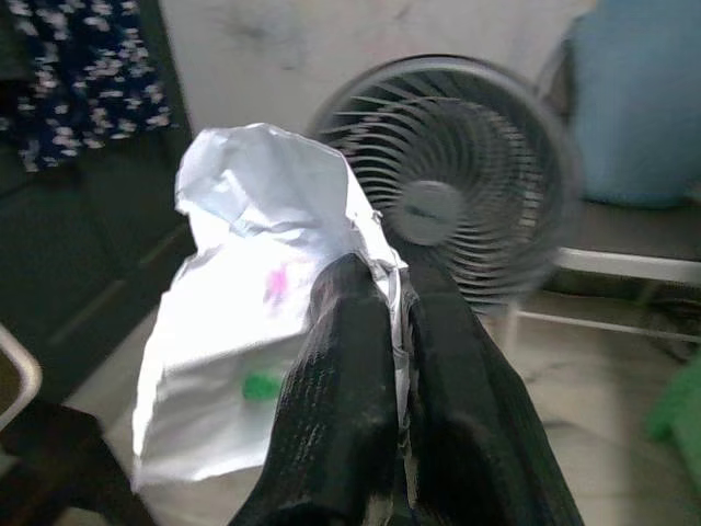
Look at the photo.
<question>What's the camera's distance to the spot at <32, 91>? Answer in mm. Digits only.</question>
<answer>864</answer>
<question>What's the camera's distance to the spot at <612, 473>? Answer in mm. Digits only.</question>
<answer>876</answer>
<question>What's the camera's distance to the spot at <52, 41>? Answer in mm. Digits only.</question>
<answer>888</answer>
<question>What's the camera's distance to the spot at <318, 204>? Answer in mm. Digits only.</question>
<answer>118</answer>
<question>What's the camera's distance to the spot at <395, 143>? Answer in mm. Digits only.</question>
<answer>397</answer>
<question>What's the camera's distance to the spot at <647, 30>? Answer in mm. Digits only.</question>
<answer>871</answer>
